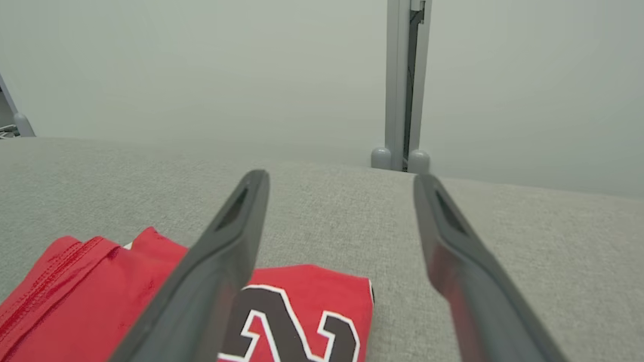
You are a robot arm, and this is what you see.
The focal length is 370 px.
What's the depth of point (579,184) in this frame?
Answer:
0.597 m
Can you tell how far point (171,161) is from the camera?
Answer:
0.460 m
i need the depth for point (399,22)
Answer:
0.561 m
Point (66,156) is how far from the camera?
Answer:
0.490 m
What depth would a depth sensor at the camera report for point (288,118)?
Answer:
0.725 m
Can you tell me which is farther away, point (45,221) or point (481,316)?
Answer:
Point (45,221)
